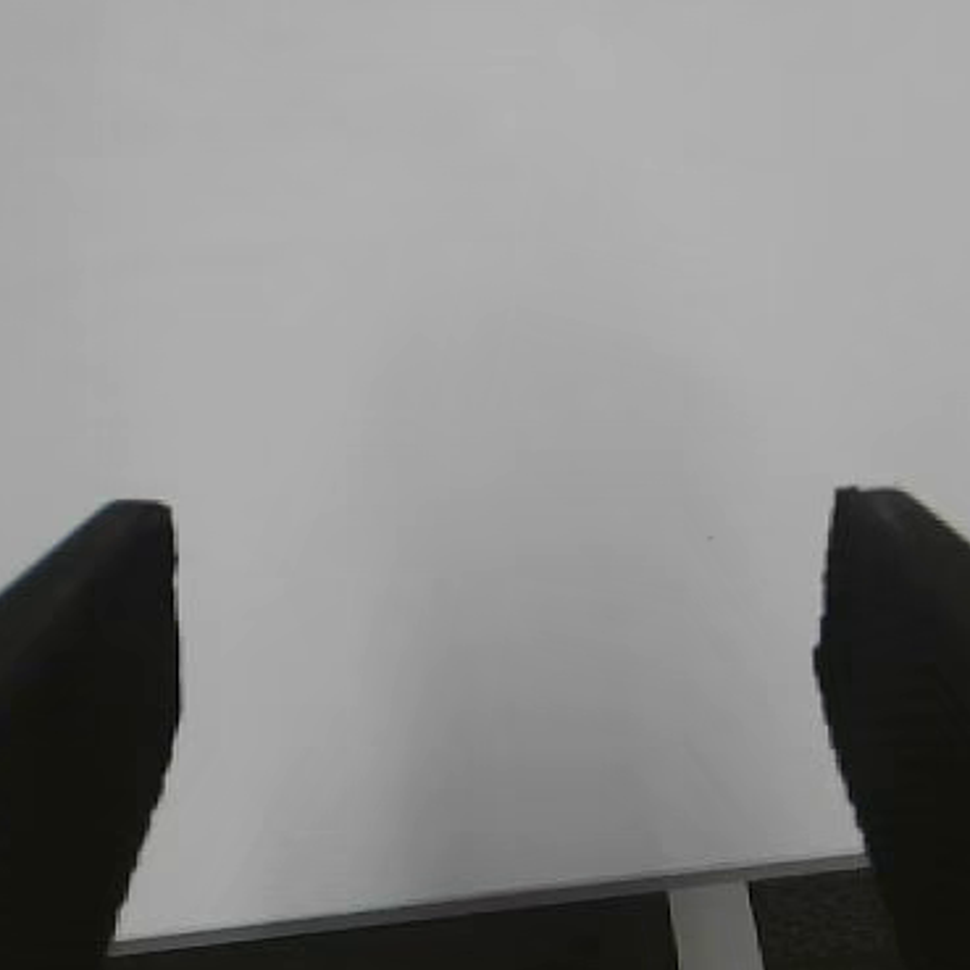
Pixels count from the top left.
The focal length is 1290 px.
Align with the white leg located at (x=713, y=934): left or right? right
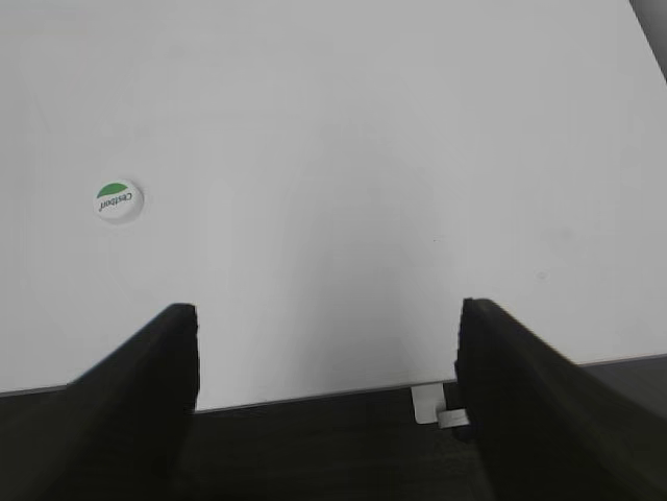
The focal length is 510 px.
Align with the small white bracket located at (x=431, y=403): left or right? right
